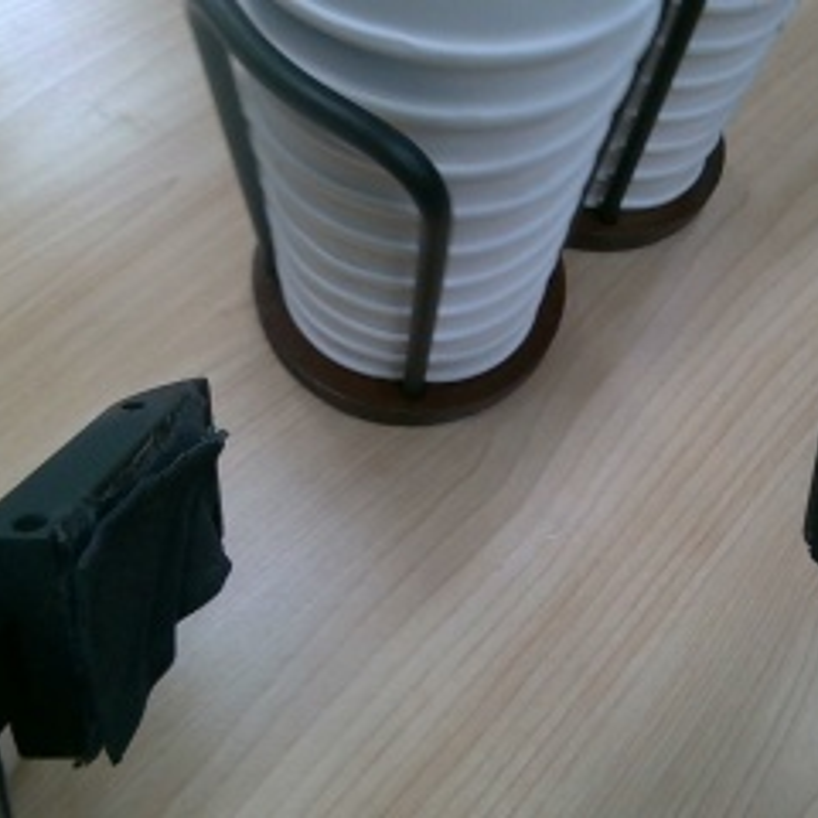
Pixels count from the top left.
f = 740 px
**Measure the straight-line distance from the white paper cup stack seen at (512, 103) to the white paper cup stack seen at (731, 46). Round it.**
12 centimetres

